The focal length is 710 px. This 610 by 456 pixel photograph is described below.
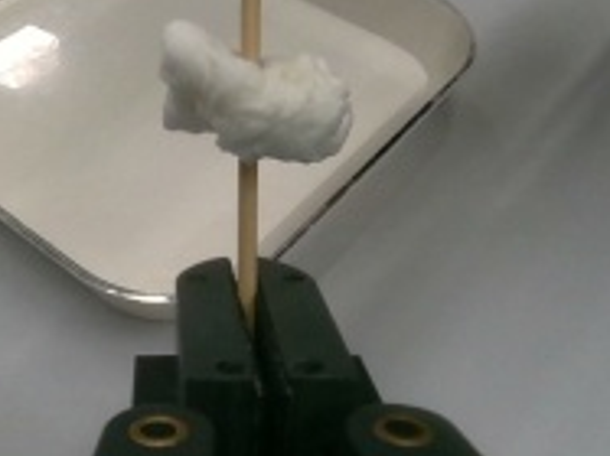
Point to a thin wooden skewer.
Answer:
(249, 193)

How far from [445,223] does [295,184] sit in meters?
0.041

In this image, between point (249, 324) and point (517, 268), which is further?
point (517, 268)

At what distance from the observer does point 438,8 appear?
0.771 feet

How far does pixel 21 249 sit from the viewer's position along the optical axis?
0.556 ft

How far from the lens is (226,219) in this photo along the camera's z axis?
0.608ft

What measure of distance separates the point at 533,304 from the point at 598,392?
0.083ft

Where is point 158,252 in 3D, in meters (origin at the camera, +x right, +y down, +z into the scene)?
(-0.037, 0.006, 0.175)

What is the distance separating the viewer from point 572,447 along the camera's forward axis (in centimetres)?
16.2

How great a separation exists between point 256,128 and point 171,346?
84mm

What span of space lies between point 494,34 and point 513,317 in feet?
0.391

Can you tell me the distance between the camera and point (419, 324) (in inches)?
6.96

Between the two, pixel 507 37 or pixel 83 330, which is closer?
pixel 83 330

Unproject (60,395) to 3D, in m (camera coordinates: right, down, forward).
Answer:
(-0.053, 0.037, 0.146)

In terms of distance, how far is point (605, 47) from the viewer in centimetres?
26.6

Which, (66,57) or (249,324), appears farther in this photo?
(66,57)

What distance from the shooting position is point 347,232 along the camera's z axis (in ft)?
0.630

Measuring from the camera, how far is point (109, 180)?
7.38 inches
